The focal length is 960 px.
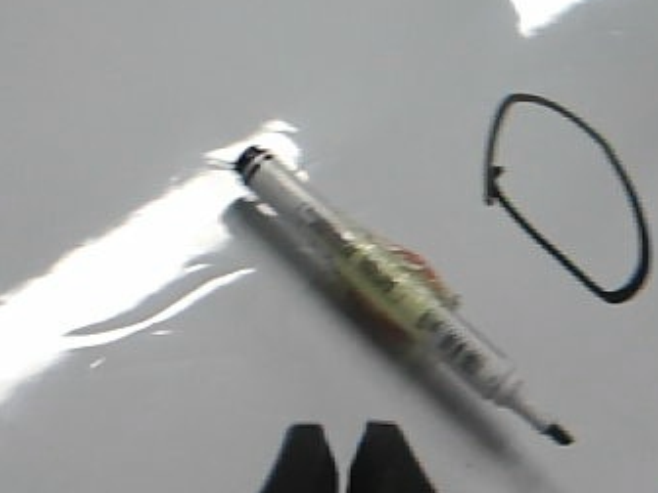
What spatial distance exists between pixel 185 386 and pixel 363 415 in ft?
0.18

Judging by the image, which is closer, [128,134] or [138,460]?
[138,460]

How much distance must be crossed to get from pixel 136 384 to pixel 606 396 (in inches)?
6.05

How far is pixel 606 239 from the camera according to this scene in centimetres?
36.1

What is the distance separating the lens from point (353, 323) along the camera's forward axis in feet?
1.03

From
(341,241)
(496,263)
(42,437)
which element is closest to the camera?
(42,437)

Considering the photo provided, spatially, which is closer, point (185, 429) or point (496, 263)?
point (185, 429)

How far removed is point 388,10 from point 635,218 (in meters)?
0.13

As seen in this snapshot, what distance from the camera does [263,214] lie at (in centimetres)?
32.9

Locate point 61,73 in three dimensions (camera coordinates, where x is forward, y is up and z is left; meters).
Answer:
(0.340, 0.061, 0.094)

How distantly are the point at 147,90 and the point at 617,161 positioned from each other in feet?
0.61

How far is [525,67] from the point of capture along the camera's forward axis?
401mm

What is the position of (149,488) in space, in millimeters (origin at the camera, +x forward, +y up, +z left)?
(270, -67, 49)

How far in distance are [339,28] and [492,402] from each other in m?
0.17

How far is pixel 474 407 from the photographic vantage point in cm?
30.8

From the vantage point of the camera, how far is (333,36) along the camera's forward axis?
383mm

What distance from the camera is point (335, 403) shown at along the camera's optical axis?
298 mm

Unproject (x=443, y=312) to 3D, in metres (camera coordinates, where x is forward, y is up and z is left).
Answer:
(0.297, -0.020, -0.035)

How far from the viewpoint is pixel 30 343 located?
28.5cm

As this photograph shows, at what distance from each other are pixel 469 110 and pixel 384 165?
5.0cm

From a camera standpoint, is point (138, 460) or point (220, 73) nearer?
point (138, 460)

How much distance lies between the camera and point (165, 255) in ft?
1.02

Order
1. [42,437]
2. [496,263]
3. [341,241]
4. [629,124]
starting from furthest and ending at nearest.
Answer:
[629,124] > [496,263] > [341,241] > [42,437]
